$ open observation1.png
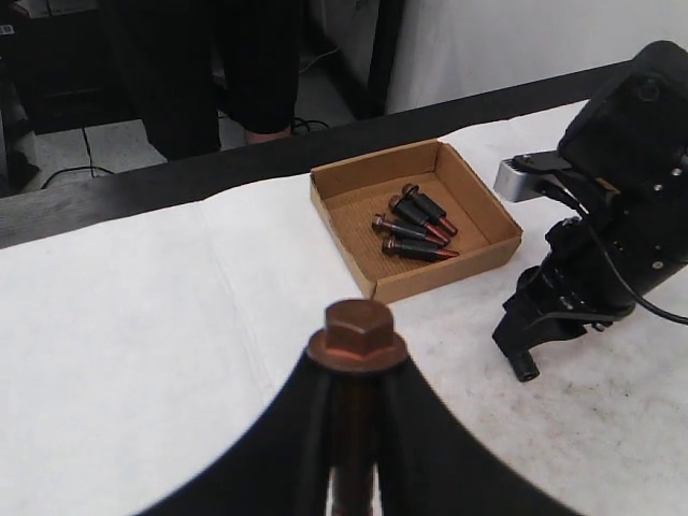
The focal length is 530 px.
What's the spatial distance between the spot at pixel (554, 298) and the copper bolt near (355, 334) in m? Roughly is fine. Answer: 0.27
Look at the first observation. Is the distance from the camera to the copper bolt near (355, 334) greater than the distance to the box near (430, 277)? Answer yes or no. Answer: no
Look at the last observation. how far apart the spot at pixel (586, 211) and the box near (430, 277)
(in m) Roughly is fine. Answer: 0.16
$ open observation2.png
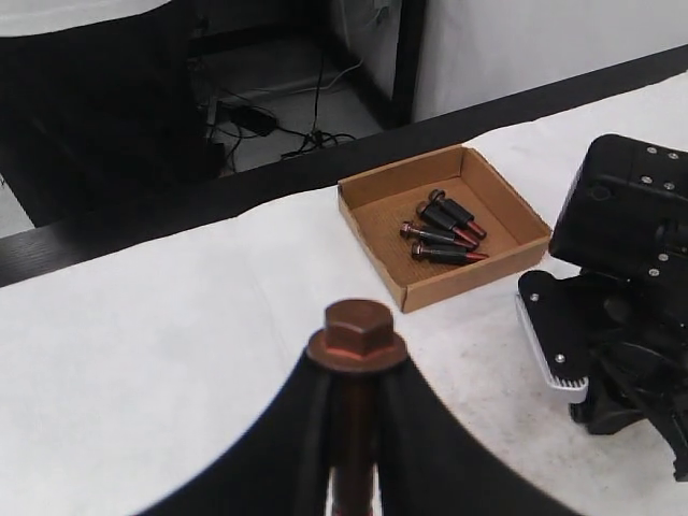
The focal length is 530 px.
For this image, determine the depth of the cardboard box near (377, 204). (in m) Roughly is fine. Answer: 0.58
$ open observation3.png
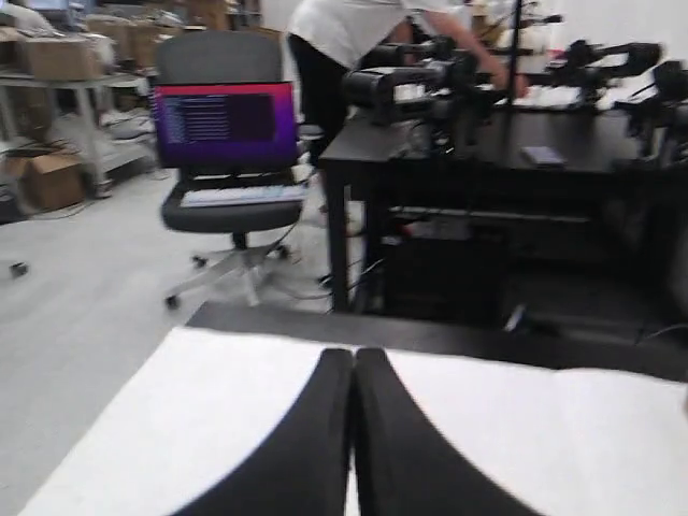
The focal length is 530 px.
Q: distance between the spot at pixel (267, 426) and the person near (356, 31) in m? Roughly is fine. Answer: 1.16
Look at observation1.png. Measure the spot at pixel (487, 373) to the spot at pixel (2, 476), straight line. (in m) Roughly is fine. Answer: 0.36
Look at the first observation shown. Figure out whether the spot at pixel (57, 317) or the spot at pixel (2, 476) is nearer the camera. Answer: spot at pixel (2, 476)
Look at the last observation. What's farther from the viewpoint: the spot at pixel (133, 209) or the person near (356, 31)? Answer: spot at pixel (133, 209)
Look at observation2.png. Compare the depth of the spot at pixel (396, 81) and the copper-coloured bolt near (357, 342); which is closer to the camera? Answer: copper-coloured bolt near (357, 342)
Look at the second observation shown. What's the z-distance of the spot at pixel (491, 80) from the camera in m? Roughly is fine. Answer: 1.37
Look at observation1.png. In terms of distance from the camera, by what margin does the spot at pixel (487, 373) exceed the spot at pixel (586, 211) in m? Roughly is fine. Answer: 0.10
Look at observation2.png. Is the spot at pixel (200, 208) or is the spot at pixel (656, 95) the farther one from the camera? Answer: spot at pixel (656, 95)
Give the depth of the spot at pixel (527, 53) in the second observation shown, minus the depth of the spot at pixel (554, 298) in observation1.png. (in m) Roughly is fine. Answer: 0.88
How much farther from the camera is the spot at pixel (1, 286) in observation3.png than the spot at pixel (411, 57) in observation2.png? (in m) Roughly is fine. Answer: 0.36
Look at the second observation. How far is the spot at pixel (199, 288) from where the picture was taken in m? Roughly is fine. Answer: 0.51
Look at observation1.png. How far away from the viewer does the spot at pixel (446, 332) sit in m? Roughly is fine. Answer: 0.46
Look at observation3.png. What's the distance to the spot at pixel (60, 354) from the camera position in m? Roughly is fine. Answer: 1.62
